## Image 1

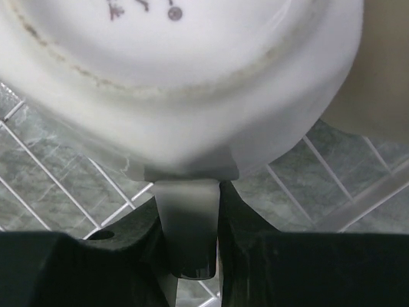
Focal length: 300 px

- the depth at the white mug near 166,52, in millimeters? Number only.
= 60
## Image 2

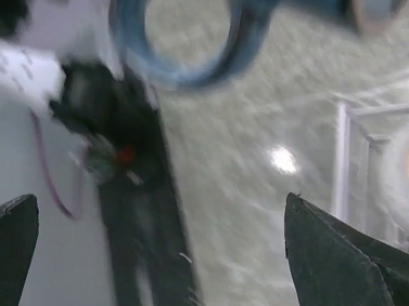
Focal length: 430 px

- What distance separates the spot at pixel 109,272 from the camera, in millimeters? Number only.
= 553
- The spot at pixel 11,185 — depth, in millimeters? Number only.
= 747
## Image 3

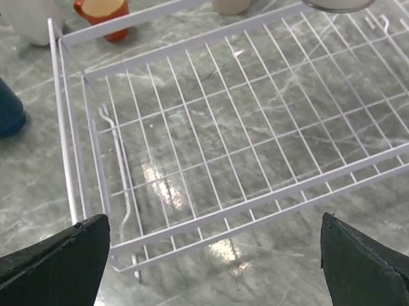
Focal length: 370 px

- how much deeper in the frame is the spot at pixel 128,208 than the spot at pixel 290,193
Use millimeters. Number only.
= 124
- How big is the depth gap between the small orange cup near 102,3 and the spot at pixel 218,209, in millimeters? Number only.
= 136
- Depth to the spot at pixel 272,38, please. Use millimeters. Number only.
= 526
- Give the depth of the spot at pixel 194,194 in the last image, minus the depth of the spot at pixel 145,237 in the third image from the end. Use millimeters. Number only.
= 340
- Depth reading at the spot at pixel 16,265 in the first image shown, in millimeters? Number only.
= 33
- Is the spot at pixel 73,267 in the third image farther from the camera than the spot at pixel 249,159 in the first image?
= Yep
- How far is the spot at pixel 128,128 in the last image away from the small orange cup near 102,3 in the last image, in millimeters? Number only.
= 193
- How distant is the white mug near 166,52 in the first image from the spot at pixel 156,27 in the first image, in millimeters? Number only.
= 5
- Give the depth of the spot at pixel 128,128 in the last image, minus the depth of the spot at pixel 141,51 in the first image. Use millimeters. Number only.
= 418
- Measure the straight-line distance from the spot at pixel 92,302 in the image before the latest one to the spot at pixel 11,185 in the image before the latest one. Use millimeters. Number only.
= 311
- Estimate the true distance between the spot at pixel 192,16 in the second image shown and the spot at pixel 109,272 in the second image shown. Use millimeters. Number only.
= 382
